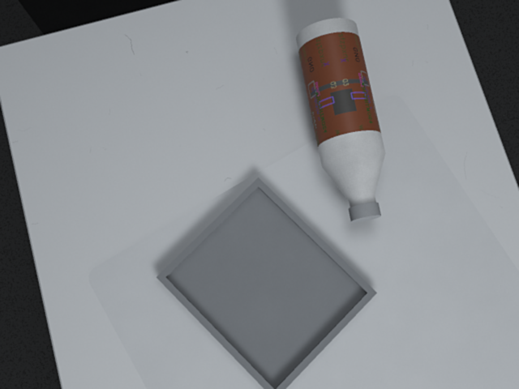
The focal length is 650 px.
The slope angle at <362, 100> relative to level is 29°.
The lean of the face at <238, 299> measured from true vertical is 90°.
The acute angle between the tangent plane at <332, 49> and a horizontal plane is 5°.
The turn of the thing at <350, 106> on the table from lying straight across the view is 80°.
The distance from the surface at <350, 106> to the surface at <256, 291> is 205 mm.
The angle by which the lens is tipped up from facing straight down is 11°.
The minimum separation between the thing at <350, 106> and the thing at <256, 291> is 34 mm.
